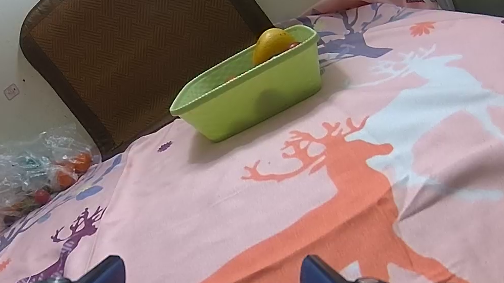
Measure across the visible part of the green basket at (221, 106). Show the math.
True span ≈ 14.4 cm
Edges: (185, 119), (317, 53)
Span in pixels = √((317 − 185)² + (119 − 53)²) = 148 px
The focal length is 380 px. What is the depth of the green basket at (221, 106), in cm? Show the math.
Distance = focal length × true span ÷ span in pixels = 380 × 14.4 ÷ 148 = 37.0 cm
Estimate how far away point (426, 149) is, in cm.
19.9
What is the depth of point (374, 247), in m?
0.172
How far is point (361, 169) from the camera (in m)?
0.222
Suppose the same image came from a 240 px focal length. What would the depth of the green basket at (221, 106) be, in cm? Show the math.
Distance = focal length × true span ÷ span in pixels = 240 × 14.4 ÷ 148 = 23.4 cm
